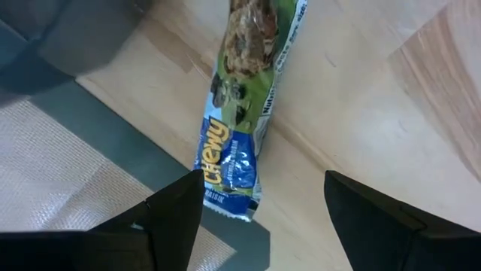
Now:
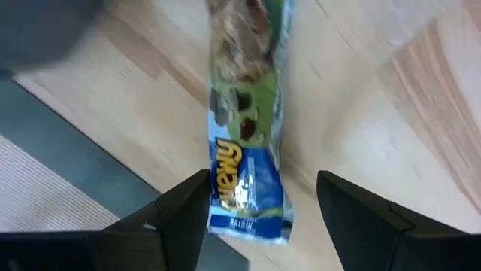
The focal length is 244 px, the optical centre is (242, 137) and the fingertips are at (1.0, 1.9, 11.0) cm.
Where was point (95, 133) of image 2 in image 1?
[130, 116]
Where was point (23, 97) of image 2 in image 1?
[79, 93]
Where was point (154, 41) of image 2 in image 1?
[185, 38]
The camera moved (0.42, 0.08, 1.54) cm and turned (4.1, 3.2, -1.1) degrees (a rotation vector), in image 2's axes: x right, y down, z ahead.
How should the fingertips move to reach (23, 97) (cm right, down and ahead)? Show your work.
Match in image 1: (79, 93)
Lens distortion: small
Without the rotation = (79, 93) rotated by (-4.1, -3.2, 1.1) degrees = (61, 106)
Parallax in x = 61 - 23 = 38 px
Pixels from centre = 61 - 242 = -181 px
Depth = (focal length × move right - pixels from centre × move ahead) / parallax = (244 × 0.42 - (-181) × 1.54) / 38 = (102.48 - (-278.74)) / 38 = 381.22 / 38 = 10.0 cm
Right of the camera = (x - centre x) × depth / focal length = (23 - 242) × 10.0 / 244 = -9.0 cm
Down from the camera = (y - centre y) × depth / focal length = (97 - 137) × 10.0 / 244 = -1.6 cm
Offset = (right, down, depth) - fingertips = (-9.0, -1.6, 10.0) - (1.0, 1.9, 11.0) = (-10.0, -3.5, -1.0) cm
Between the fingers? no
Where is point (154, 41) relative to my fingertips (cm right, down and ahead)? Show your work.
Match in image 1: (185, 38)
Lens distortion: small
Without the rotation = (185, 38) rotated by (-4.1, -3.2, 1.1) degrees = (174, 55)
Parallax in x = 174 - 154 = 20 px
Pixels from centre = 174 - 242 = -68 px
Depth = (focal length × move right - pixels from centre × move ahead) / parallax = (244 × 0.42 - (-68) × 1.54) / 20 = (102.48 - (-104.72)) / 20 = 207.2 / 20 = 10.4 cm
Right of the camera = (x - centre x) × depth / focal length = (154 - 242) × 10.4 / 244 = -3.8 cm
Down from the camera = (y - centre y) × depth / focal length = (41 - 137) × 10.4 / 244 = -4.1 cm
Offset = (right, down, depth) - fingertips = (-3.8, -4.1, 10.4) - (1.0, 1.9, 11.0) = (-4.8, -6.0, -0.6) cm
Between the fingers? no
